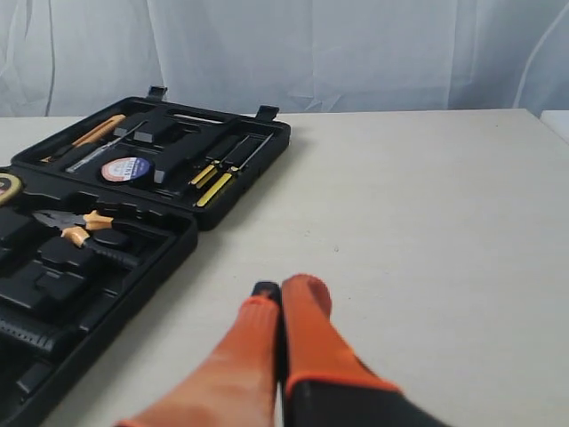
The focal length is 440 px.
How much farther point 390,250 is than point 139,287 from the camera: 7 centimetres.
The depth of point 67,398 is 29 centimetres.
When point 238,239 and point 458,134 are compared by camera distance, the farther is point 458,134.
As far as I can tell, point 187,204 is 42 centimetres from the camera.
